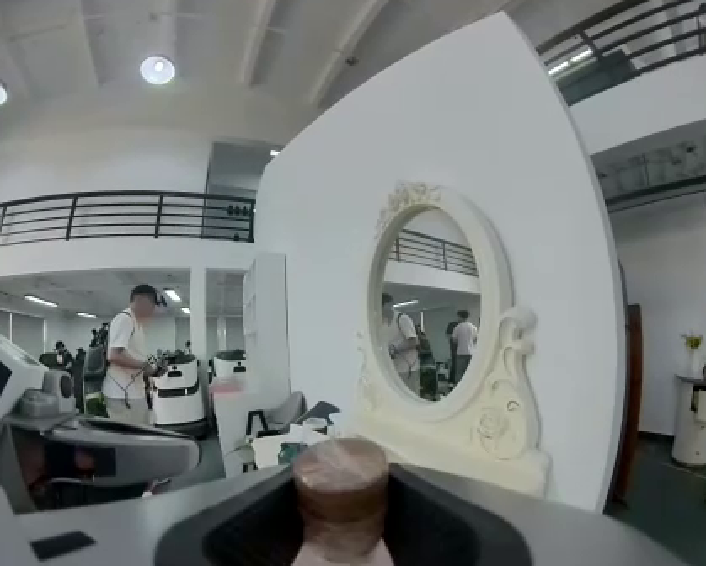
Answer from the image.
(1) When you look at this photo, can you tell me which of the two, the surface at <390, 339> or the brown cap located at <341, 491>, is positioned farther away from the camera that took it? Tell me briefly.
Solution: The surface at <390, 339>, by depth.
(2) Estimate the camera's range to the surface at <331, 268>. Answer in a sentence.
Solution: The depth is 4.1 ft.
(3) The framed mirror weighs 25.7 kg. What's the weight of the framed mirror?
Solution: 25.7 kg
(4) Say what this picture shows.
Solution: A wide-angle view of a large white indoor space with an ornate oval mirror by a white wall, a brown-topped object up close, and a person standing near a white machine on the left.
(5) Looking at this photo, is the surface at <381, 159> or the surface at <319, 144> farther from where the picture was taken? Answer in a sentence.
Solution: The surface at <319, 144> lies farther out.
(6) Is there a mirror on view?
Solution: Yes, there is.
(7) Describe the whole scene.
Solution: It's a high-ceilinged indoor space with white walls and black-railed balconies on the upper level. A cream oval mirror with carved decoration stands against a white partition, and a brown round-topped object sits in the close foreground. On the left, a person in a white shirt and dark headgear stands by a white machine.
